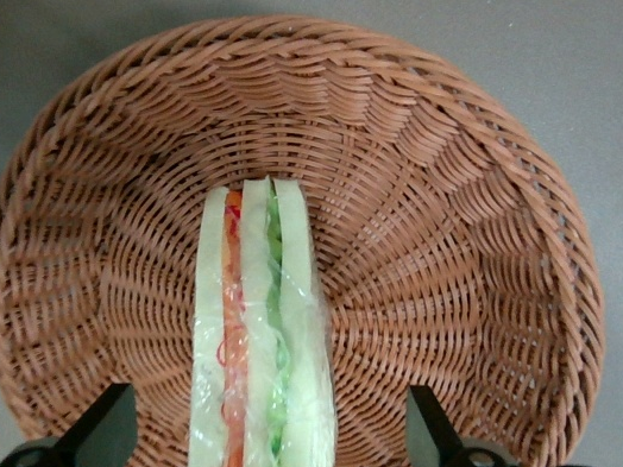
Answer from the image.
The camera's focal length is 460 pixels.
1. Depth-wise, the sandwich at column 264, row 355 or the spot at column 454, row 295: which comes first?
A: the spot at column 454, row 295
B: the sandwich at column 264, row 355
B
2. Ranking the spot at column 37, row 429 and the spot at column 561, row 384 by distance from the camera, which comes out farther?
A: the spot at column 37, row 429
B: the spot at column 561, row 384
A
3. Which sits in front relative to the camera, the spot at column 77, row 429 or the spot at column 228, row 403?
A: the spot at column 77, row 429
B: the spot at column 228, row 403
A
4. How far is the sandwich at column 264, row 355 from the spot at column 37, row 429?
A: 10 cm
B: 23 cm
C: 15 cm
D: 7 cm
C
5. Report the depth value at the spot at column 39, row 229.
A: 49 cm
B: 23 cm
B
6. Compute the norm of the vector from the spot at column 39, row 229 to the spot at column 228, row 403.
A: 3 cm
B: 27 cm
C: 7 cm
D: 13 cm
D
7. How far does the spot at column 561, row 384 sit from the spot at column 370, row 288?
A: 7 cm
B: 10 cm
B
